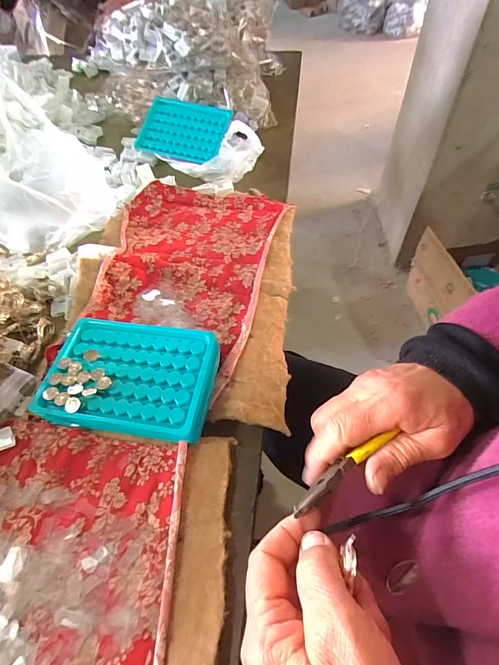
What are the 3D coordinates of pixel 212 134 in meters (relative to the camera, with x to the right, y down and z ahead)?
(-0.055, -0.298, 0.558)

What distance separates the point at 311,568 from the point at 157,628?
111mm

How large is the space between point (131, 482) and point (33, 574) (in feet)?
0.265

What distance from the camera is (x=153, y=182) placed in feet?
1.629

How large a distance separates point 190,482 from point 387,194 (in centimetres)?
135.1

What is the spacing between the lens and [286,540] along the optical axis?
22.9cm

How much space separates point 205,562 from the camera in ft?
0.822

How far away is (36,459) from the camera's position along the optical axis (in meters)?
0.300

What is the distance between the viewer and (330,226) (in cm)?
152.9

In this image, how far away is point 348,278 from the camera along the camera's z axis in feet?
4.494

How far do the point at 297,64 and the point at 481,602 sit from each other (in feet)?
2.977

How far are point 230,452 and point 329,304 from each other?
1061mm

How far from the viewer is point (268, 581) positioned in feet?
0.677

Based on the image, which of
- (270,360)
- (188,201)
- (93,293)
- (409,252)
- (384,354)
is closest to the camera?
(270,360)

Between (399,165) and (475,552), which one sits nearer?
(475,552)

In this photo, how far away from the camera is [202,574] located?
24.7 centimetres

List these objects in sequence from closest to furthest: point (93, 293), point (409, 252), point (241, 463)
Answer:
1. point (241, 463)
2. point (93, 293)
3. point (409, 252)

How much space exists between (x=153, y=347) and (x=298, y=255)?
1.170 meters

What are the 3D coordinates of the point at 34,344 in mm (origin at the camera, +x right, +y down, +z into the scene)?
(-212, 12, 365)

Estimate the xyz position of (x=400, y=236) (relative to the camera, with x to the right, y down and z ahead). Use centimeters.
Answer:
(55.7, -35.4, 137.0)

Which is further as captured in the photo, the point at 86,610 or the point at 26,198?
the point at 26,198

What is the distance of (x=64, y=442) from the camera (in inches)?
12.11

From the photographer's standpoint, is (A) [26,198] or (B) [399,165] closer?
(A) [26,198]
